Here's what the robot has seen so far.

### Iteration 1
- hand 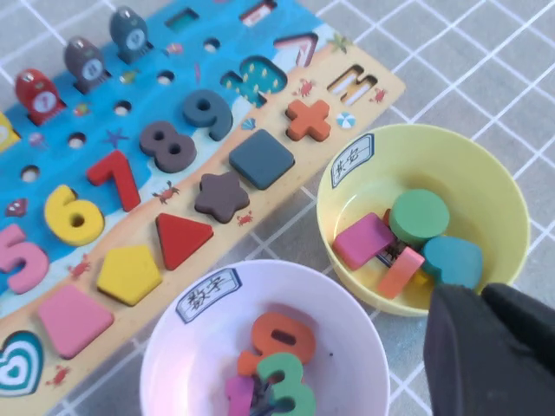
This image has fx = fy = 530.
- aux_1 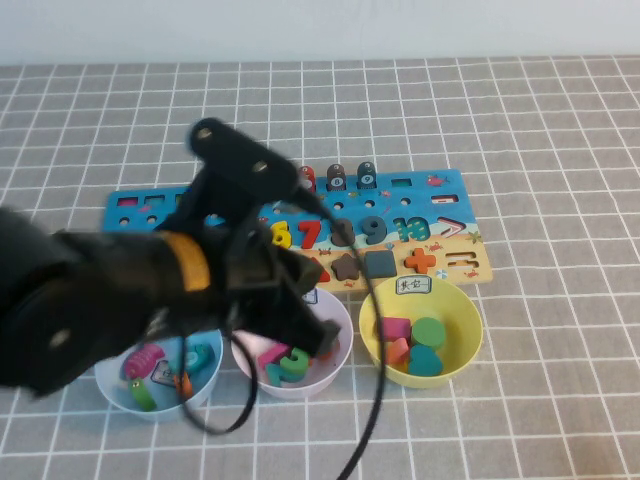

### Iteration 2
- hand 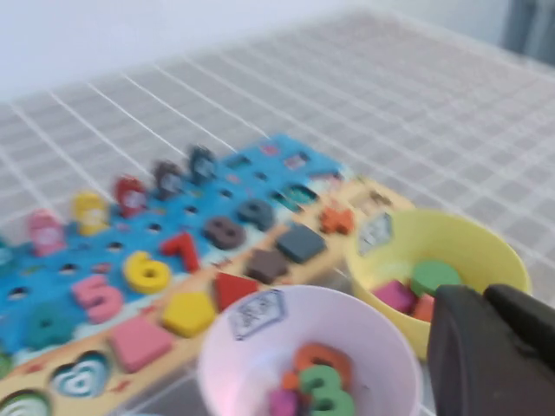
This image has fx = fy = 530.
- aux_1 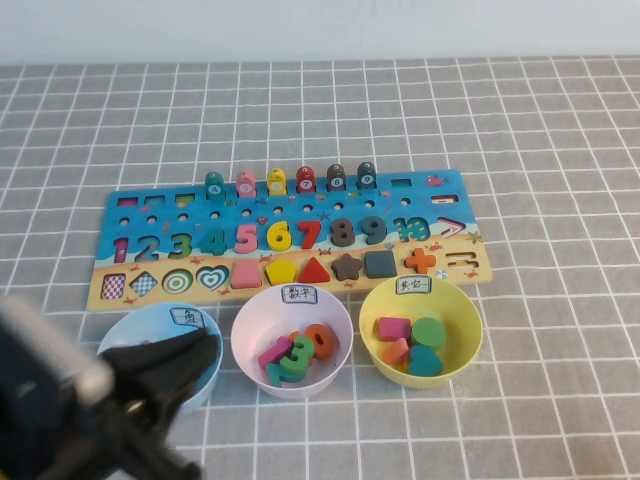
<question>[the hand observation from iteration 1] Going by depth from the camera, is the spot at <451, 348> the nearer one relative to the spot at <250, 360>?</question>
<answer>Yes.</answer>
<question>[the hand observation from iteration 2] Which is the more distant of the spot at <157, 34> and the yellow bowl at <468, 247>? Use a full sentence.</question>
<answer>Given the spot at <157, 34> and the yellow bowl at <468, 247>, the farther one from the lens is the spot at <157, 34>.</answer>
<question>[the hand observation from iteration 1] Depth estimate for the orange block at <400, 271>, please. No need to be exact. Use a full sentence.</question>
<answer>The picture puts the orange block at <400, 271> at a depth of 31 cm.</answer>
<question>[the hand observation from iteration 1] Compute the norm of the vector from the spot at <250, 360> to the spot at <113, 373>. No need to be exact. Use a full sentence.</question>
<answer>Going straight from the spot at <250, 360> to the spot at <113, 373> covers 8 cm.</answer>
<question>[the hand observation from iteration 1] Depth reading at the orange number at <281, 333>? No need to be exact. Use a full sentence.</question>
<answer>Seen from the camera, the orange number at <281, 333> lies at a depth of 30 cm.</answer>
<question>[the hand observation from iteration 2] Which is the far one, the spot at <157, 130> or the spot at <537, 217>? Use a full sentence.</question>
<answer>Of the pair the spot at <157, 130> and the spot at <537, 217>, the one farther out is the spot at <157, 130>.</answer>
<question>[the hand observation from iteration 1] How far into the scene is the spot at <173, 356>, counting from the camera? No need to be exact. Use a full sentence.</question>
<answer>Looking through the camera, the spot at <173, 356> is about 27 cm away.</answer>
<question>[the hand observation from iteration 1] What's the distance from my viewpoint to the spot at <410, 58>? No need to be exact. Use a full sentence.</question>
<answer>The distance between the camera and the spot at <410, 58> comes out to 42 cm.</answer>
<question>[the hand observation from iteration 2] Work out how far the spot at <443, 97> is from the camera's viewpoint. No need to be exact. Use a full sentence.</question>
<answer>Measured from the camera, the spot at <443, 97> is 71 cm away.</answer>
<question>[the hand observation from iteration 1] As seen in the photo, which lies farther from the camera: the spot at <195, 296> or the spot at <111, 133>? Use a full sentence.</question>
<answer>When the spot at <195, 296> and the spot at <111, 133> are compared by camera distance, the farther is the spot at <111, 133>.</answer>
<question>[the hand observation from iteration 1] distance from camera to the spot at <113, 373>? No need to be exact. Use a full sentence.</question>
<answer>Judging by eye, the spot at <113, 373> is 29 cm from the camera.</answer>
